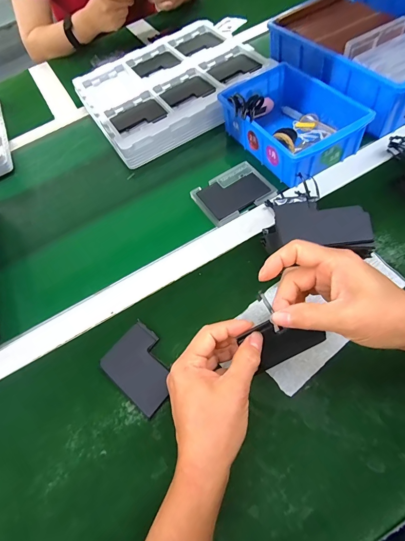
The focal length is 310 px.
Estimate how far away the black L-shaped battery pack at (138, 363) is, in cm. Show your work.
Endpoints: (115, 343), (167, 397)
Actual span: about 8.3 cm
Span in pixels = sqrt((167 - 115)^2 + (397 - 343)^2) = 75 px
Depth = focal length * actual span / span in pixels = 310 * 8.3 / 75 = 34.3 cm
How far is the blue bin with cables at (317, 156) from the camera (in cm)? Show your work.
Endpoints: (247, 79), (339, 161)
Actual span: about 19.1 cm
Span in pixels = sqrt((339 - 247)^2 + (161 - 79)^2) = 123 px
Depth = focal length * actual span / span in pixels = 310 * 19.1 / 123 = 48.1 cm
